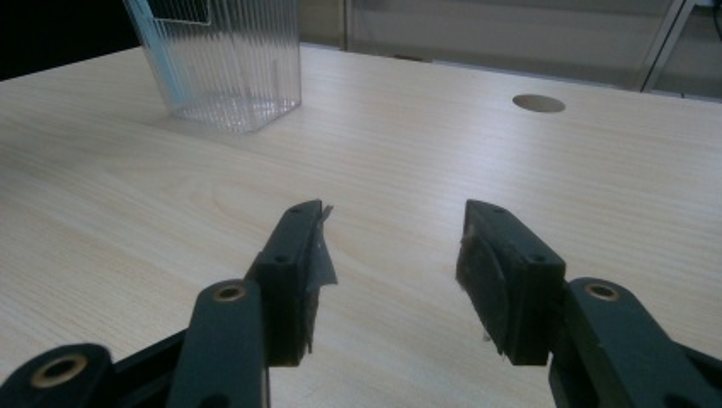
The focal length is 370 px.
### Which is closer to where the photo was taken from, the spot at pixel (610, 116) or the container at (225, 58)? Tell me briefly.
It looks like the container at (225, 58) is nearer.

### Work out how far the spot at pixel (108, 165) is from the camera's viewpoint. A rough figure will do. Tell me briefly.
The camera is 27 centimeters from the spot at pixel (108, 165).

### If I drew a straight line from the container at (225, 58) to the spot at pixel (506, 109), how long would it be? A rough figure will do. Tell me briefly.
roughly 25 centimeters

